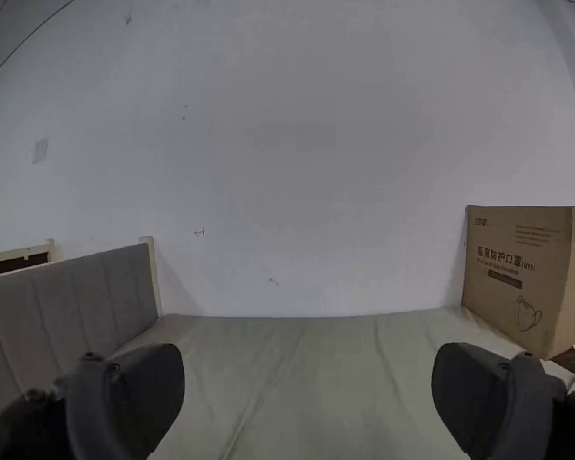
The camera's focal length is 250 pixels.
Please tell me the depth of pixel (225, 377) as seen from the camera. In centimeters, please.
61.7 cm

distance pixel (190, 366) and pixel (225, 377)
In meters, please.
0.134 m

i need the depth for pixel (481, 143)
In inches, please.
36.3 in

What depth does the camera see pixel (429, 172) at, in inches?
38.2 in

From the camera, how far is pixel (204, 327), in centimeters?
96.5 cm

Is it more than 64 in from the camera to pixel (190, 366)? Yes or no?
No

